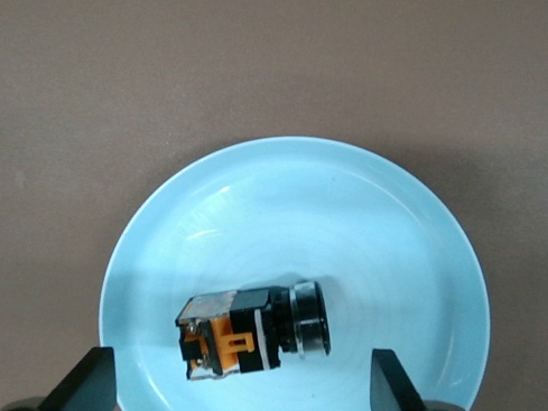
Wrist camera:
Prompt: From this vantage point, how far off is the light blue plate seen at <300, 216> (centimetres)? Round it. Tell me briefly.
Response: Roughly 21 centimetres from the viewpoint.

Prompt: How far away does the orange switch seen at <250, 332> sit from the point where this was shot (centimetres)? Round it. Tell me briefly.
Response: Close to 19 centimetres.

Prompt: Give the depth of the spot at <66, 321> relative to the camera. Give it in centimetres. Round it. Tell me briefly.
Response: About 23 centimetres from the camera.

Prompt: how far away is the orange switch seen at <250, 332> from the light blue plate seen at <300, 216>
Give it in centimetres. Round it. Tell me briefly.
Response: Somewhere around 6 centimetres.

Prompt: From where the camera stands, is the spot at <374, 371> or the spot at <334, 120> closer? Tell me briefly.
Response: The spot at <374, 371> is closer.

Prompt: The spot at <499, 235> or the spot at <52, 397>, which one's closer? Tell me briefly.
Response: The spot at <52, 397> is closer.

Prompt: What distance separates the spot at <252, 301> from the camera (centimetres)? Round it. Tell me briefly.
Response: That's 20 centimetres.

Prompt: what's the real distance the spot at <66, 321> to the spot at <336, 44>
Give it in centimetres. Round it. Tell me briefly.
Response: It comes to 20 centimetres.

